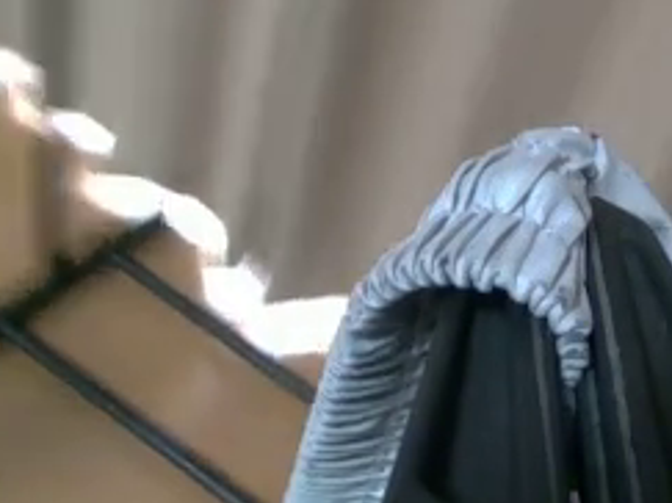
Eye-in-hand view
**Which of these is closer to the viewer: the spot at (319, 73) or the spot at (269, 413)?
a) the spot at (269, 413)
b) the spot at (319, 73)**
b

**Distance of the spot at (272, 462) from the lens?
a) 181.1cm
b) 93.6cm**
b

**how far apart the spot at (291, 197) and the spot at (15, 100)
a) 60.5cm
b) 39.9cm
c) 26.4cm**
b

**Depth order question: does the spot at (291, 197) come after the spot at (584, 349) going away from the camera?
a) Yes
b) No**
a

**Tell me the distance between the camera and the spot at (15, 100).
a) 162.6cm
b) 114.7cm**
b

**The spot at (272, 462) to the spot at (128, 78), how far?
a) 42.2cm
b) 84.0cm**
a

